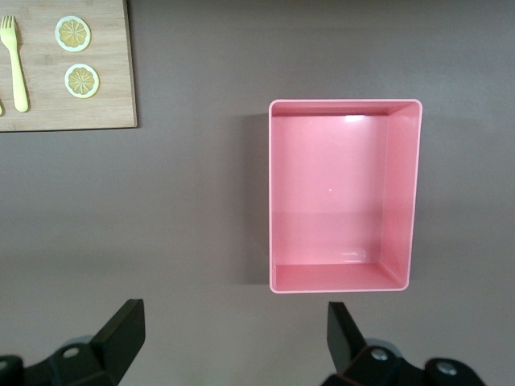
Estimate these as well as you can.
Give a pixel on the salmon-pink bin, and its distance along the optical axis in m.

<278, 202>, 0.609m

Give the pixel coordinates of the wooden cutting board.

<113, 96>

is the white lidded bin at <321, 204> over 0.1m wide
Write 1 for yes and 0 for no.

The camera can't see the white lidded bin from here.

